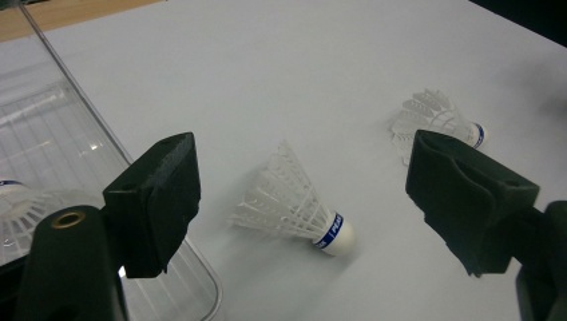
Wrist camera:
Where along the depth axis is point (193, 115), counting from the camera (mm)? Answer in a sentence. The camera is separated from point (193, 115) by 258 mm.
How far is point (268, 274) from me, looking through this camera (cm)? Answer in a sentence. The estimated depth of point (268, 274) from the camera is 18.8 cm.
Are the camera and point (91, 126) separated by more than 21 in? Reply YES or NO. NO
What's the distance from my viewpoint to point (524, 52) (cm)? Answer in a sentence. Point (524, 52) appears at a camera distance of 39.4 cm.
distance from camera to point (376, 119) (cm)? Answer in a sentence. The depth of point (376, 119) is 28.3 cm.
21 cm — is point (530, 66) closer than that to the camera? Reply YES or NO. NO
